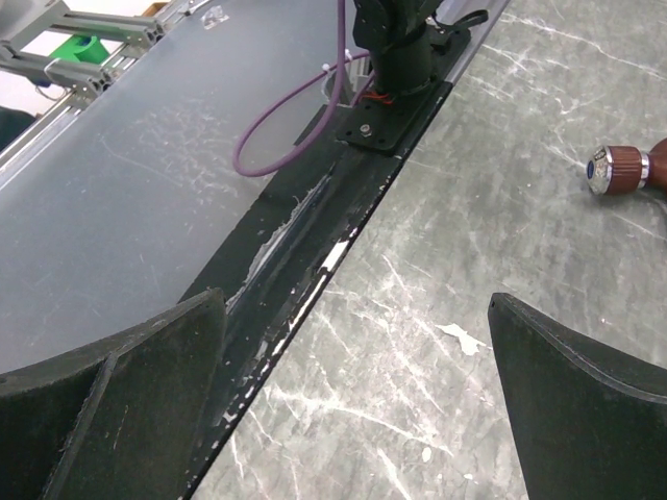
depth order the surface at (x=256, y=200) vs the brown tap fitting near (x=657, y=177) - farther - The surface at (x=256, y=200)
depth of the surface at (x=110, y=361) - 0.09 metres
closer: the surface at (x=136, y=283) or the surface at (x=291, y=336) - The surface at (x=291, y=336)
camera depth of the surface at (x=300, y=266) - 0.40 metres
